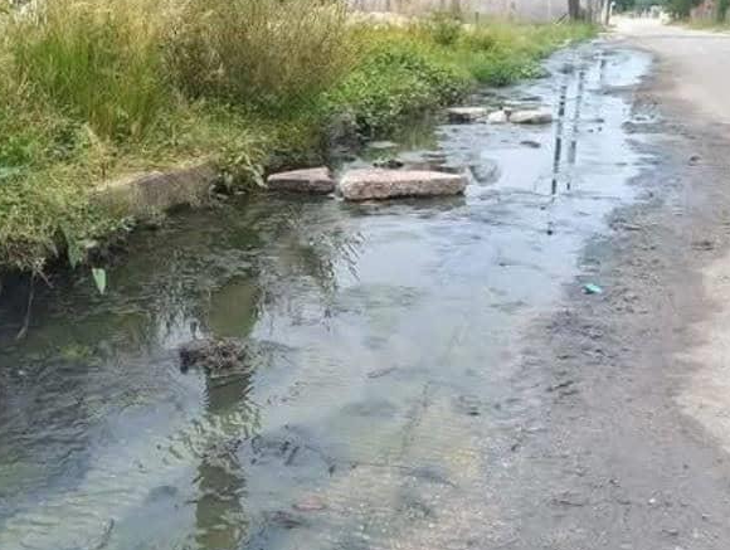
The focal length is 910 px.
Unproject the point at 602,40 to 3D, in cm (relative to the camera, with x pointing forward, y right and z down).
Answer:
(3577, 941, -928)

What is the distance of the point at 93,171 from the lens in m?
4.69

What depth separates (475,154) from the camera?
8.17m

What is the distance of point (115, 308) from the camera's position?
399cm

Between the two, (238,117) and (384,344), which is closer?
(384,344)

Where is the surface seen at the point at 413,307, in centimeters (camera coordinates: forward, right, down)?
(406, 22, 15)

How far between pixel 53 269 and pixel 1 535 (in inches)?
81.7

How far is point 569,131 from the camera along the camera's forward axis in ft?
31.6

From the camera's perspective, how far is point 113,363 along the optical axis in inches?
136

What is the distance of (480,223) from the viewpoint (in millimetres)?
5594

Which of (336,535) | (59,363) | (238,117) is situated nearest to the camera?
(336,535)

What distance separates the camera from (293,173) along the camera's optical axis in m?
6.45

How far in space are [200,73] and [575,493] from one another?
491cm

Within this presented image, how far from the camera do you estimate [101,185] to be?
4.65 metres

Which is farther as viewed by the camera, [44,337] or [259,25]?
[259,25]

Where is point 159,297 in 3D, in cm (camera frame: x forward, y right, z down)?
(418, -94, 10)

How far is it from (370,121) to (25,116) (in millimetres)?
4789

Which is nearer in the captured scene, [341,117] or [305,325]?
[305,325]

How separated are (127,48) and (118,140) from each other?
573 millimetres

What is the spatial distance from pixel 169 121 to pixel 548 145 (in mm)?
4071

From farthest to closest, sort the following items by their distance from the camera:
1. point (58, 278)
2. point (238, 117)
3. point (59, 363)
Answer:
point (238, 117) → point (58, 278) → point (59, 363)

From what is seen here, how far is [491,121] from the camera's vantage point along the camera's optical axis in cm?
1029

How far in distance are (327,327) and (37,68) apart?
244 centimetres
